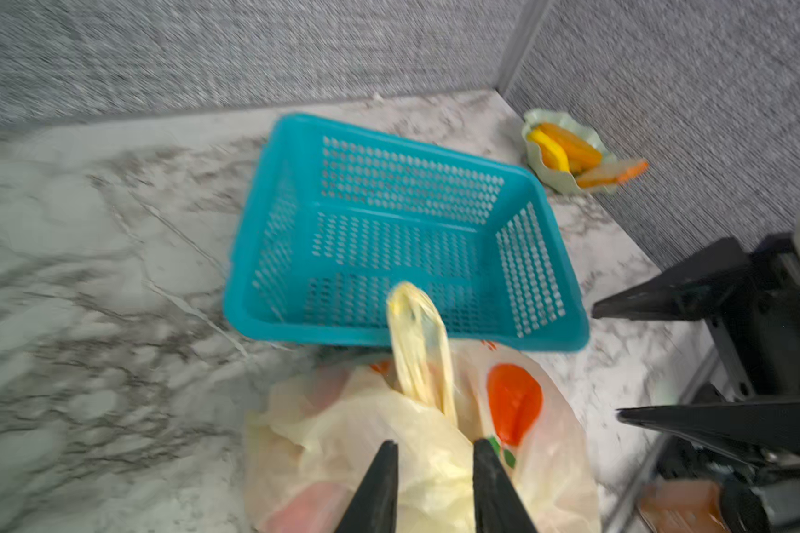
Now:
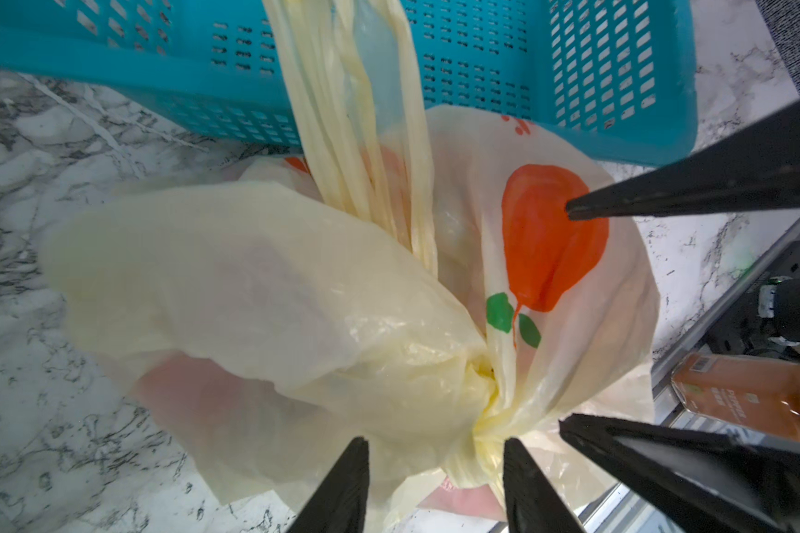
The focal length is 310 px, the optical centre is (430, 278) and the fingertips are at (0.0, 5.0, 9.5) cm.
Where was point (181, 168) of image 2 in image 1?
[282, 365]
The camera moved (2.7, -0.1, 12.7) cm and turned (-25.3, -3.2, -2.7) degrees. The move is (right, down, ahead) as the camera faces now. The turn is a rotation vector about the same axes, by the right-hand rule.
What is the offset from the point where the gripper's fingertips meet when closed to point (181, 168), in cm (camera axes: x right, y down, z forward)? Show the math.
Match in image 1: (282, 365)
Lens distortion: small
Without the rotation = (282, 365) rotated by (25.3, 3.2, 2.7) degrees = (305, 219)
Shift in x = 305 - 181 = 124 px
Pixels from centre = 305 - 430 = -125 px
Depth = (focal length * move right - pixels from centre * move ahead) / shift = (310 * 2.7 - (-125) * 12.7) / 124 = (837 - (-1587.5)) / 124 = 2424.5 / 124 = 19.6 cm
Right of the camera ≈ -15.9 cm
Down from the camera ≈ -6.6 cm
From the fingertips = (right, down, depth) - fingertips = (-15.9, -6.6, 19.6) - (0.0, 5.0, 9.5) = (-15.9, -11.6, 10.1) cm
Between the fingers? no
